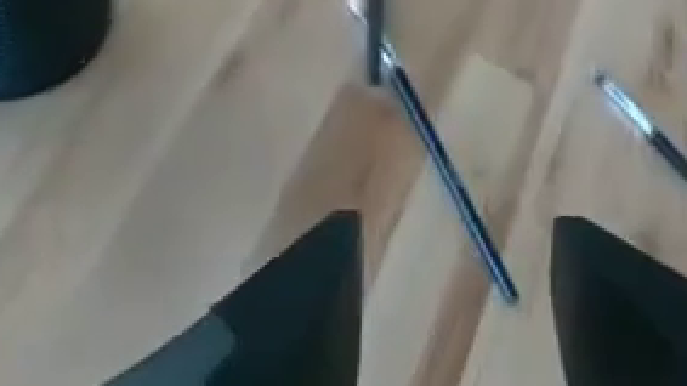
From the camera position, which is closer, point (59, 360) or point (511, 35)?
point (59, 360)

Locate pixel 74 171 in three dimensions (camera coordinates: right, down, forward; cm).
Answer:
(-8.9, -0.8, 26.8)

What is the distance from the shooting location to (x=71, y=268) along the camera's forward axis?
257mm

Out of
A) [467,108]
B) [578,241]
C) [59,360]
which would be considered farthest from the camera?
[467,108]

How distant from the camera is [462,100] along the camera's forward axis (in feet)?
1.089

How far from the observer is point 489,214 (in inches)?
12.41

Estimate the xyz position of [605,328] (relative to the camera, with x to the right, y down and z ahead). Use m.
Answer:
(0.029, 0.015, 0.086)

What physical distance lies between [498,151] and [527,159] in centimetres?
1.4

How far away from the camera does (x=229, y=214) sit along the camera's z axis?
28.1cm

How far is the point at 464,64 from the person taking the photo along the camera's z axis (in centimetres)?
34.0

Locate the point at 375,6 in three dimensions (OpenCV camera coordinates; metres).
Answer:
(0.014, -0.081, 0.333)

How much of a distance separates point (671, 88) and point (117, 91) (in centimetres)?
26.1

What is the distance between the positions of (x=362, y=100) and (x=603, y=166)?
115 mm

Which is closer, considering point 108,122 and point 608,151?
point 108,122

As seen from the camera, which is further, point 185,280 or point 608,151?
point 608,151

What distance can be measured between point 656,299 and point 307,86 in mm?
242

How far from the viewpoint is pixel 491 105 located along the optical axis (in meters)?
0.337

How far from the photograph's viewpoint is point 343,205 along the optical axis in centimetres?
29.7

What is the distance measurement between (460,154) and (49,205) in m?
0.156

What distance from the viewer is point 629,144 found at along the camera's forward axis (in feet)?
1.163

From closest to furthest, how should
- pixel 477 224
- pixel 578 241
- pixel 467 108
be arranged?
pixel 578 241 < pixel 477 224 < pixel 467 108

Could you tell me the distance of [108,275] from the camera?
26.0 centimetres

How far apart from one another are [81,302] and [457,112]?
0.164 m
